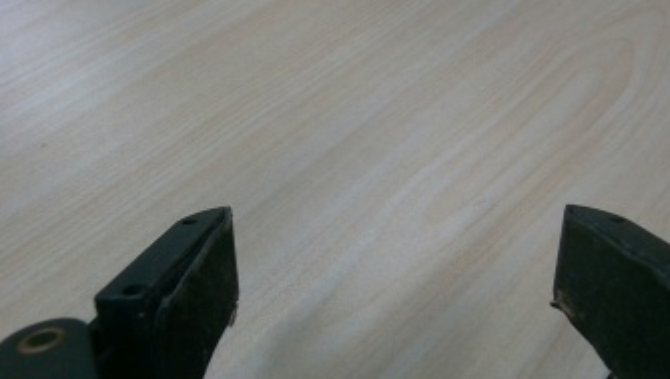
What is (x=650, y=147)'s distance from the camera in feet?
0.496

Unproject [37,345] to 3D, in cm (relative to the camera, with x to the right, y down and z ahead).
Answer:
(-4.2, 2.2, 6.4)

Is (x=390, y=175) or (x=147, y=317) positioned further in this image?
(x=390, y=175)

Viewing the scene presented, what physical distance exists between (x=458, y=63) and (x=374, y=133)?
0.167ft

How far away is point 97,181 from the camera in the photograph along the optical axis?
157 millimetres

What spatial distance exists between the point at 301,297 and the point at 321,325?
0.011 m

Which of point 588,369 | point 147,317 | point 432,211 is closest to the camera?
point 147,317

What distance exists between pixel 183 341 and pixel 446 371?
0.076 metres

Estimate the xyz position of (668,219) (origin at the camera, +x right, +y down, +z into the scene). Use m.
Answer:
(0.111, 0.010, 0.136)

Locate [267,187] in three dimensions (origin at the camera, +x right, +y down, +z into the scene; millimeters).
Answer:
(-23, -1, 152)

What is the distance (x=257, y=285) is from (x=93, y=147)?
84 millimetres

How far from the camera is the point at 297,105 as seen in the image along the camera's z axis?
17.0 cm

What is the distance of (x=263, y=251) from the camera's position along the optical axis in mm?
140

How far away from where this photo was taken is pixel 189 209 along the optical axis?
149 millimetres

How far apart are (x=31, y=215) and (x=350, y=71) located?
12.4 centimetres

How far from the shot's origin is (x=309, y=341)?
0.408 feet

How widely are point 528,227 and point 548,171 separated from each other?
2.5 centimetres

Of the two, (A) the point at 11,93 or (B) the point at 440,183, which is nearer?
(B) the point at 440,183

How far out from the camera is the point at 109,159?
0.529ft

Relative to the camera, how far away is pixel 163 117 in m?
0.170

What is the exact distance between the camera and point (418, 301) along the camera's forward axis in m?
0.128

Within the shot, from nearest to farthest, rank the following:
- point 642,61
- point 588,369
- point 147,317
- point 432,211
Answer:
point 147,317, point 588,369, point 432,211, point 642,61

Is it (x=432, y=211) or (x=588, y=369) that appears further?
(x=432, y=211)
